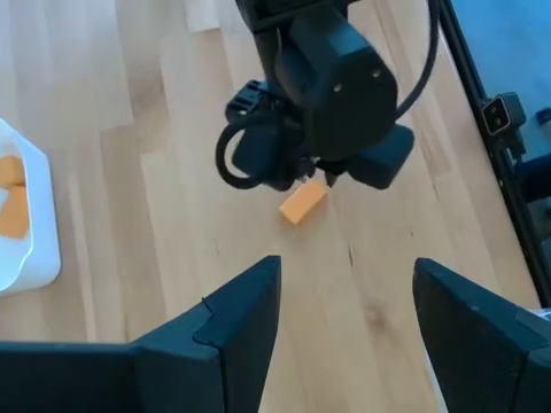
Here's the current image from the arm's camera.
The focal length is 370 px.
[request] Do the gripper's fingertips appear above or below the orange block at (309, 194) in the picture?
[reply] below
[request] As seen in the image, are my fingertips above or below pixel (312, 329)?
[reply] above
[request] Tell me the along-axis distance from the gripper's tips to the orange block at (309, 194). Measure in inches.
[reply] approx. 15.0 in
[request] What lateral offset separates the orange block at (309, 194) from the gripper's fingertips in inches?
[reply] 0.7 in to the left
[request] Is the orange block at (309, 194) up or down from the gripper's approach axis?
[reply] down
